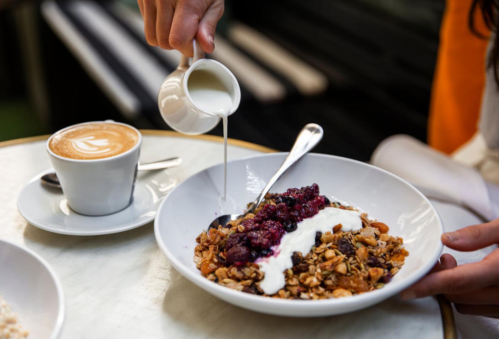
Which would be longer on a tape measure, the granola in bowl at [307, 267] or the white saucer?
The granola in bowl, in real size.
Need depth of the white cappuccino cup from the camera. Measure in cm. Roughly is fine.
Roughly 62 centimeters from the viewpoint.
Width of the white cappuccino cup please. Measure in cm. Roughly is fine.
About 8 centimeters.
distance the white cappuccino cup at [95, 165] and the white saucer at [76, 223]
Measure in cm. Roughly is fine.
About 6 centimeters, straight-line.
